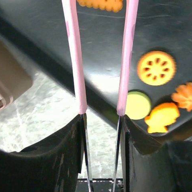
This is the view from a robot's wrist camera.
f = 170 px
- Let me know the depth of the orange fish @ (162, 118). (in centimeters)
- 24cm
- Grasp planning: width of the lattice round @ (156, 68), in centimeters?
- 5cm
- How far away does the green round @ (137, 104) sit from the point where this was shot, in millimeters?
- 246mm
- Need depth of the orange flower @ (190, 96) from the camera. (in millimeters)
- 221mm
